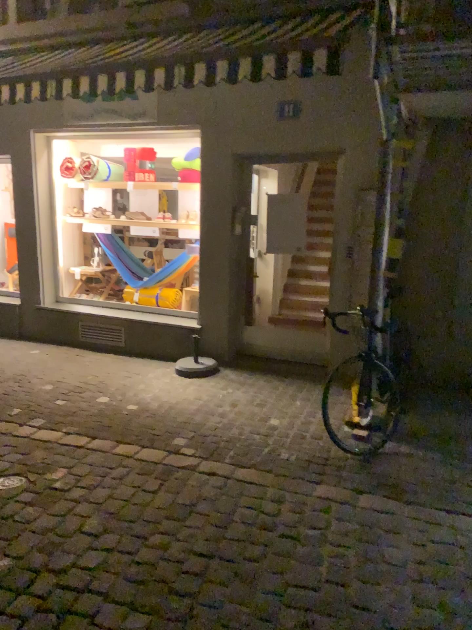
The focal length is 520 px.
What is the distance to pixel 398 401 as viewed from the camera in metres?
3.89

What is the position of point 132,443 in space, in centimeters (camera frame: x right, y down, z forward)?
(-72, 95, 368)

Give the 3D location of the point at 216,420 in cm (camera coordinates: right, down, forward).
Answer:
(-14, 87, 404)

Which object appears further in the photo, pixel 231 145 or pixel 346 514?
pixel 231 145

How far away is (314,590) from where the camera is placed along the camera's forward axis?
2.31 m

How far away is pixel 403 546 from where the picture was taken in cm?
262

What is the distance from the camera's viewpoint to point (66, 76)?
13.4 feet

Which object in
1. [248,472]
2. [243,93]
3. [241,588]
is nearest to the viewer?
[241,588]

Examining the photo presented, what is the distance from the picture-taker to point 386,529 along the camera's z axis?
9.05ft

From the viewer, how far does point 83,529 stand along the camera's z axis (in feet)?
8.84

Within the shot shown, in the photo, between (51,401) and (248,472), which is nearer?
(248,472)

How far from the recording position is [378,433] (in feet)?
12.3

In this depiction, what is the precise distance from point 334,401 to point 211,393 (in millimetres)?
1056

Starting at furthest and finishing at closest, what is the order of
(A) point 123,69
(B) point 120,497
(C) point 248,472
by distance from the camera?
(A) point 123,69, (C) point 248,472, (B) point 120,497

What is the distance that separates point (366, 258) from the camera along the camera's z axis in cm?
455

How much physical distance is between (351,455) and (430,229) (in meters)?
2.09

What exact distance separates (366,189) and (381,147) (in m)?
0.39

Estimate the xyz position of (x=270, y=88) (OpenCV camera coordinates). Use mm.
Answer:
(322, -1991, 4742)

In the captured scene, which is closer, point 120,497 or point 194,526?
point 194,526

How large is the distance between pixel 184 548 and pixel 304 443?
4.48ft

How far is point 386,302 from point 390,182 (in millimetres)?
974

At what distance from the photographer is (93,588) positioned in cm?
229

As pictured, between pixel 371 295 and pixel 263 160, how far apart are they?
163 centimetres
